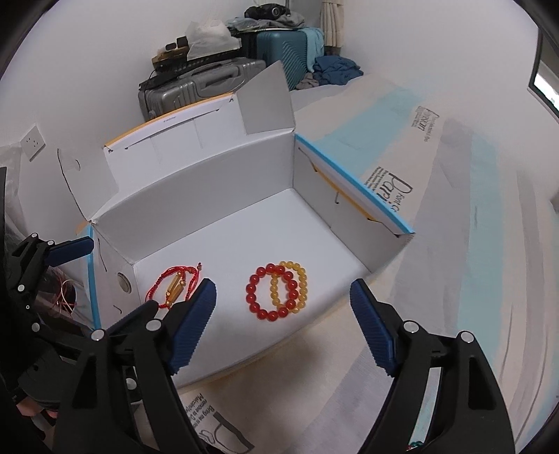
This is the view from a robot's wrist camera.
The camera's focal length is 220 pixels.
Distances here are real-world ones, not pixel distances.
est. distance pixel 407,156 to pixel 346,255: 40.7 cm
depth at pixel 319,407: 19.5 cm
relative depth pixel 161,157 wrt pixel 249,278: 11.7 cm
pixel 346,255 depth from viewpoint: 32.1 cm
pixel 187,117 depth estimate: 41.0 cm
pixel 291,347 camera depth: 24.3 cm
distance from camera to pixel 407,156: 52.1 cm
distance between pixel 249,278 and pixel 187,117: 38.5 cm
